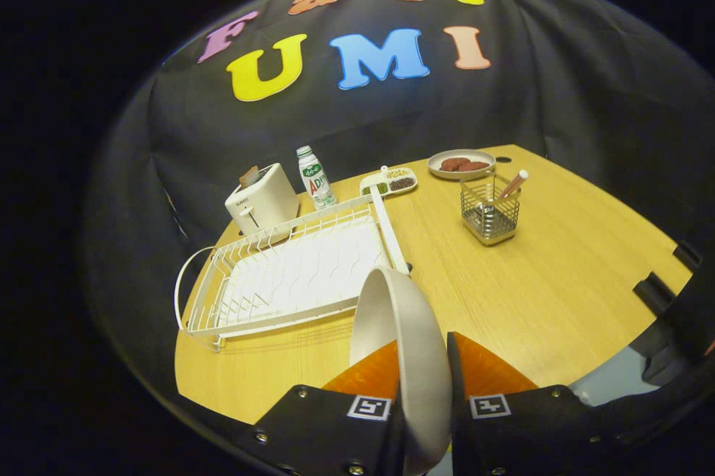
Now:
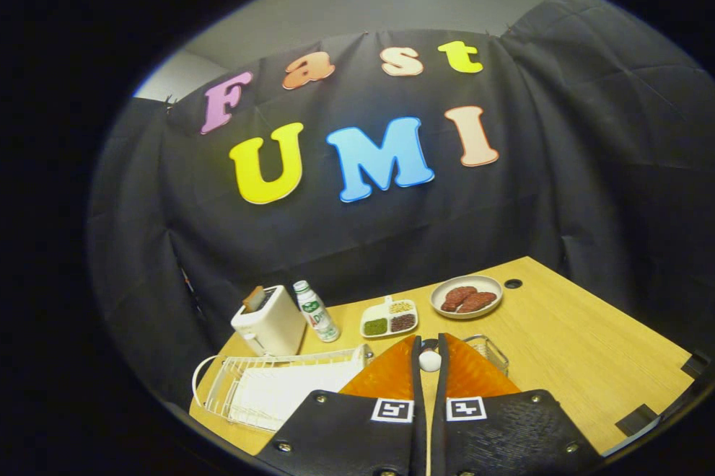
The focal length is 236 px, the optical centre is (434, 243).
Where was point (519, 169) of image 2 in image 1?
[508, 77]
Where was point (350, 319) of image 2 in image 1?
[346, 190]
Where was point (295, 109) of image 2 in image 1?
[300, 26]
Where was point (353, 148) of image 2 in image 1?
[355, 48]
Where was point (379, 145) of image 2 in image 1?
[380, 46]
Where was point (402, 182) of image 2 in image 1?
[400, 74]
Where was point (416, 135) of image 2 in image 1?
[416, 41]
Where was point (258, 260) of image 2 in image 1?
[248, 153]
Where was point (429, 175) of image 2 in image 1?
[425, 71]
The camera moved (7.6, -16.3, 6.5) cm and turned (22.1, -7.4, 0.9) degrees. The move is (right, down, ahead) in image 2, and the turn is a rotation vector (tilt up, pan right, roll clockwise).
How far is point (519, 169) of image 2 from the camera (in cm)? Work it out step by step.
Match in image 1: (508, 77)
Lens distortion: too large to triangulate
Estimated depth: about 93.0 cm
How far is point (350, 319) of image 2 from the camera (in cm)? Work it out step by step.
Match in image 1: (346, 190)
Lens distortion: too large to triangulate
Estimated depth: about 64.4 cm
